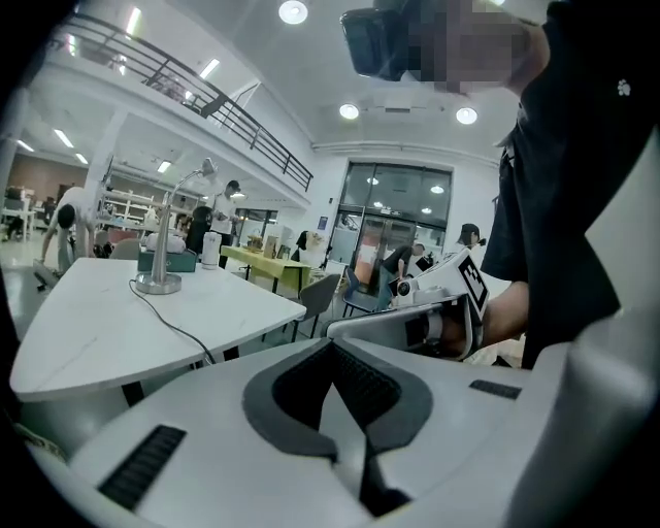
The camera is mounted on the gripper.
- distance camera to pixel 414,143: 3.65 m.
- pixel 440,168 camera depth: 3.87 m.
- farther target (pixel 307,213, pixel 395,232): Pixel 307,213.
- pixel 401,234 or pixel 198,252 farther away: Pixel 401,234.
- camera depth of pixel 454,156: 3.39 m.
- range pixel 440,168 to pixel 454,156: 0.57 m.
